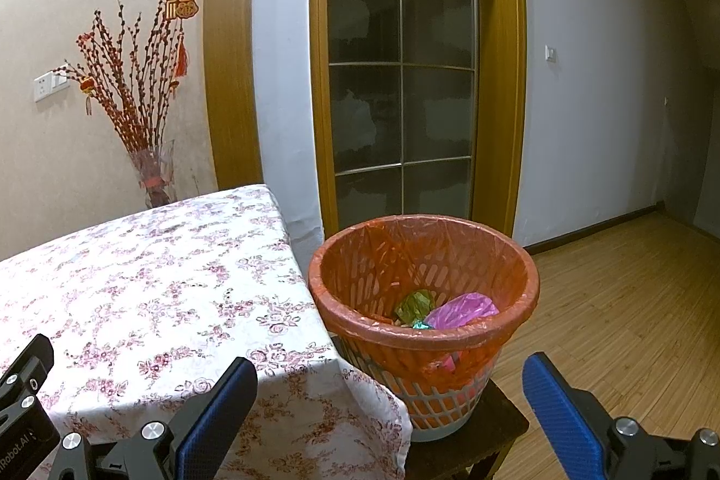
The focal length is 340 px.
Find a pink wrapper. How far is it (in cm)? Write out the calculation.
Location: (475, 305)
Edge pixels: (425, 322), (491, 300)
Size in the image = sqrt((491 - 425)^2 + (322 - 300)^2) = 70 px
Real size ≈ 10.4 cm
Depth = focal length * real size / size in the image = 340 * 10.4 / 70 = 50.5 cm
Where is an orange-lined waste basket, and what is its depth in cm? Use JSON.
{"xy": [369, 266], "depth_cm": 52.1}
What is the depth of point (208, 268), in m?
0.382
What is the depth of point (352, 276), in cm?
49.4
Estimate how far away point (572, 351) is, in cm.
124.5
